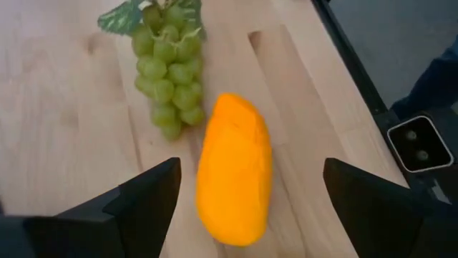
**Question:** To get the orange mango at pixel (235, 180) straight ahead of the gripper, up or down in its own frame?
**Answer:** down

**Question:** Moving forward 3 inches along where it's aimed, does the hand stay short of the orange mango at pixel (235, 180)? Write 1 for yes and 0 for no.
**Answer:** 0

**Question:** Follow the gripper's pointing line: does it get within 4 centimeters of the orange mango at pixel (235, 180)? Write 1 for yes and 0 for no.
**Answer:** 1

